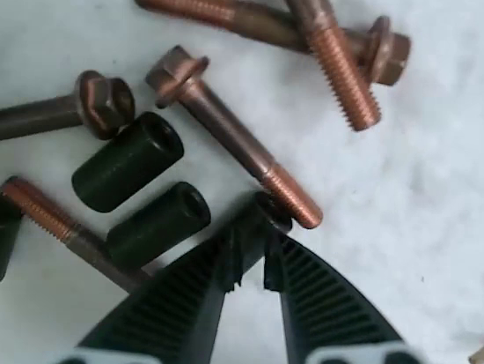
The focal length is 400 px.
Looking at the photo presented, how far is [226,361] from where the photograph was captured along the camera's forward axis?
0.188 meters

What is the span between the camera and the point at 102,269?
6.03 inches

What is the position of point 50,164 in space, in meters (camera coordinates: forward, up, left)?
(0.143, 0.006, 0.067)

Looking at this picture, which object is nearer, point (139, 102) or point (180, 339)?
point (180, 339)

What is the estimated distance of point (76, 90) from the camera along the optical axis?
0.119m

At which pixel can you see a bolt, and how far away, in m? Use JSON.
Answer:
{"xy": [236, 137], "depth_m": 0.124}

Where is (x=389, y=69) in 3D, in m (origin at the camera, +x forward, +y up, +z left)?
(0.106, 0.030, -0.040)

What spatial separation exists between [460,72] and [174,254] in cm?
11.9

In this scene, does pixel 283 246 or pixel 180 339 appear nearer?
pixel 180 339

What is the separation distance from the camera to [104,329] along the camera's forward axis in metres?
0.088

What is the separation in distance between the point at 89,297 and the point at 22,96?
87 millimetres

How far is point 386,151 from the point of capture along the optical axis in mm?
133

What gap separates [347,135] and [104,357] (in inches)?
3.77

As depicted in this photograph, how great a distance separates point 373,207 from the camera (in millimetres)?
144

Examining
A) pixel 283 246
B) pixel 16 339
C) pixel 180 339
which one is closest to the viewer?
pixel 180 339

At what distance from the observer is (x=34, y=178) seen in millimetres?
146

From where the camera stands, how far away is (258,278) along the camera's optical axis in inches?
6.36

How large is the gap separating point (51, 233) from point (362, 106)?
0.384 feet
